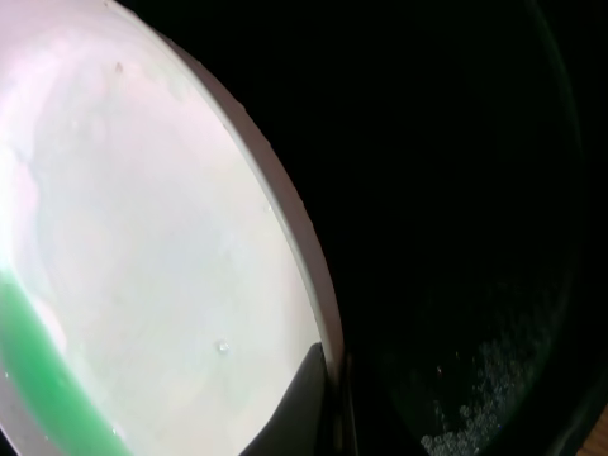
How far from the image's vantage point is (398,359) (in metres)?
0.161

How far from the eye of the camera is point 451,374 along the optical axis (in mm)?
154

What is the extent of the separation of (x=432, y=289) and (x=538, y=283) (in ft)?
0.124

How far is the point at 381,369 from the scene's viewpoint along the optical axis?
164 mm

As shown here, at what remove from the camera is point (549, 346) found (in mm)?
142

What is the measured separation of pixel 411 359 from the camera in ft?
0.524

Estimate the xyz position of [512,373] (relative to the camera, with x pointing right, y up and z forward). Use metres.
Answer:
(0.077, -0.054, 0.146)

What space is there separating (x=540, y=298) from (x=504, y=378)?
0.032 metres

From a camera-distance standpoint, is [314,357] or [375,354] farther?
[375,354]

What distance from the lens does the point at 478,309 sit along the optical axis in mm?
151

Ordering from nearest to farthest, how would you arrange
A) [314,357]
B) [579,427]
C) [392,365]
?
[314,357] → [579,427] → [392,365]

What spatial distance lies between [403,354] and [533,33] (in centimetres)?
12.9

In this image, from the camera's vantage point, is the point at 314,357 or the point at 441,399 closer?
the point at 314,357

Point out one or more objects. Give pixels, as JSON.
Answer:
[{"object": "plate", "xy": [133, 241]}]

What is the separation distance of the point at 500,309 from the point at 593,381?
0.118ft

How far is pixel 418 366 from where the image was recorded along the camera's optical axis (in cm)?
15.9

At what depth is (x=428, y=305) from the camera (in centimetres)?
15.7

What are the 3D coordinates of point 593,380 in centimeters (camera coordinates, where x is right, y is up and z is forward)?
(9.7, -5.1, 13.0)
